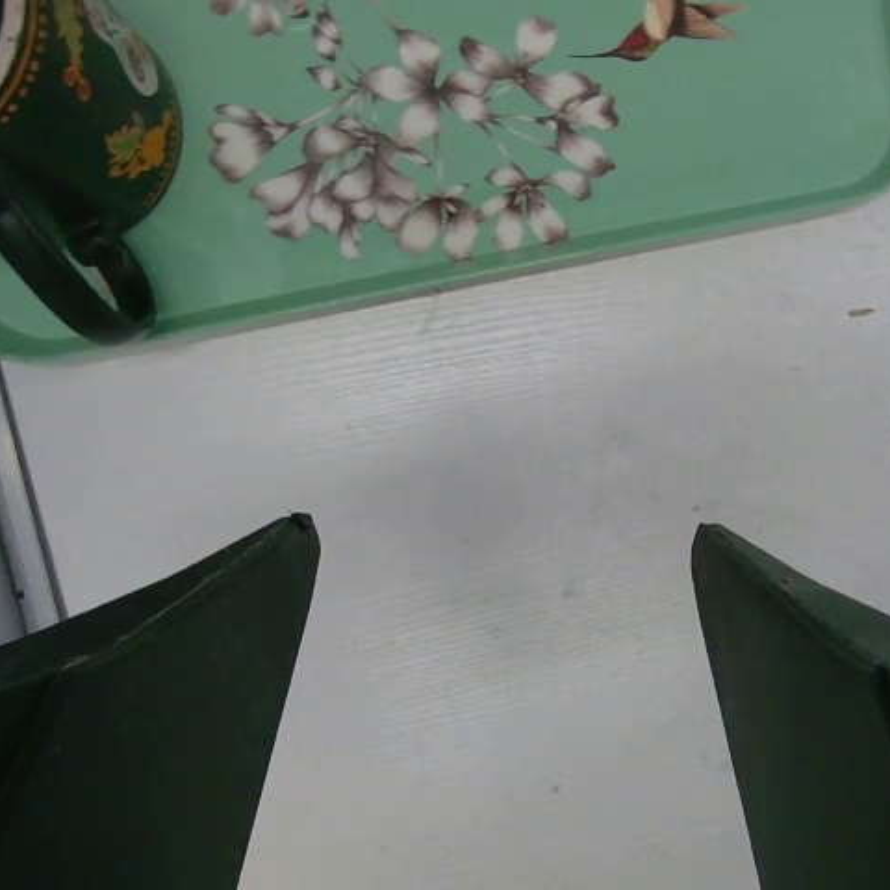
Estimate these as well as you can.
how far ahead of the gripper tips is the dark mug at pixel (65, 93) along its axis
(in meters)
0.148 meters
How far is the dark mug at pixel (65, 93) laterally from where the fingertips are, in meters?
0.142 meters left
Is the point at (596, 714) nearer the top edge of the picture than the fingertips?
No
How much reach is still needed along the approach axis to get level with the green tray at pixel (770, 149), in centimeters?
24.2 centimeters
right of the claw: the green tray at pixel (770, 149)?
Yes
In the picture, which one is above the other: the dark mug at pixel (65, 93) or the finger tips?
The dark mug at pixel (65, 93)
